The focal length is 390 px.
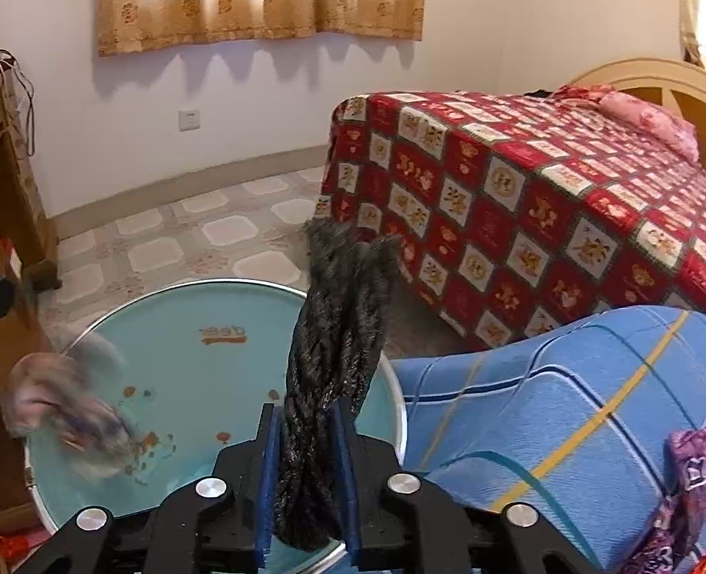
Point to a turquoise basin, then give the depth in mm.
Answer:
[204, 356], 303 mm

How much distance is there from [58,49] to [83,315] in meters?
0.976

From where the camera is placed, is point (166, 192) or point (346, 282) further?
point (166, 192)

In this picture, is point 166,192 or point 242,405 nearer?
point 242,405

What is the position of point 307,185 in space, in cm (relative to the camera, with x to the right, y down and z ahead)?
(-20.2, -46.9, 175.5)

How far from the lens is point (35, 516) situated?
467 mm

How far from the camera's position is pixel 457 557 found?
5.5 cm

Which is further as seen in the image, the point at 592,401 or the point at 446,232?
the point at 446,232

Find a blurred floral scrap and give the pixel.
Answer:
[72,406]

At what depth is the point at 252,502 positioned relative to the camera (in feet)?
0.234

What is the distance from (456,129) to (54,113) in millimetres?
1360

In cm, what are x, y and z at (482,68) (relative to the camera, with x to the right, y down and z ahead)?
(91.9, -148.1, 226.9)

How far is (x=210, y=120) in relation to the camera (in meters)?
1.481

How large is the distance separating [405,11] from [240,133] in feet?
3.505

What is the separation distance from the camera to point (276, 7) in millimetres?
1274

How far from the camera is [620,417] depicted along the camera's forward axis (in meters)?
0.194

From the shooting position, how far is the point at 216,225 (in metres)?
1.436

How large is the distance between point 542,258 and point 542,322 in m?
0.126

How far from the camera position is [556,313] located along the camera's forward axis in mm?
654
